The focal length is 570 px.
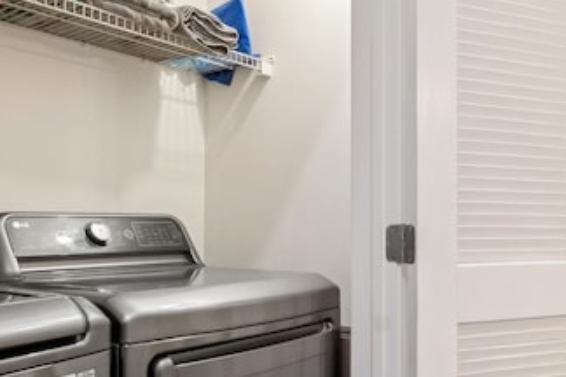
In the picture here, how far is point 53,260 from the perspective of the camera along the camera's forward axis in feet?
4.89

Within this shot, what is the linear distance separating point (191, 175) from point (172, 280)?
92 centimetres

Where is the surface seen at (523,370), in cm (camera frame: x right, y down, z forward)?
(58, 44, 136)

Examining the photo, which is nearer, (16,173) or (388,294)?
(388,294)

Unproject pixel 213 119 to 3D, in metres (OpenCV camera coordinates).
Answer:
(-0.28, -0.27, 2.27)

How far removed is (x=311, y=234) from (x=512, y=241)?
2.43ft

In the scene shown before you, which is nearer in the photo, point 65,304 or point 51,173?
point 65,304

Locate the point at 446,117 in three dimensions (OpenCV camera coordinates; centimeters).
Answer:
(36, -15, 129)

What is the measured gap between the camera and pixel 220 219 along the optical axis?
2.22m

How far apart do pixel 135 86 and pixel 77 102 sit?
0.77 feet

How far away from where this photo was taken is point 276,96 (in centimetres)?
210

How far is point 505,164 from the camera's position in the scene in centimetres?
138

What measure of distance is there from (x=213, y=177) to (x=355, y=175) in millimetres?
992

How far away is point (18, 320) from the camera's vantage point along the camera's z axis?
855 millimetres

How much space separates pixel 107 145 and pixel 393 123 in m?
1.07

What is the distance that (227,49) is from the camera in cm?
194

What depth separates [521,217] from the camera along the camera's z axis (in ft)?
4.55

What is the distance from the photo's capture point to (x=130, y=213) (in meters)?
1.88

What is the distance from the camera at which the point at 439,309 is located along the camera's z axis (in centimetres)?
124

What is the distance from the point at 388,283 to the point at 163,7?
40.2 inches

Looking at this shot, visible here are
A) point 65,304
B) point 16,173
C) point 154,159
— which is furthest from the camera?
point 154,159

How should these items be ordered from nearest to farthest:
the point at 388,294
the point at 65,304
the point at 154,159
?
the point at 65,304 < the point at 388,294 < the point at 154,159
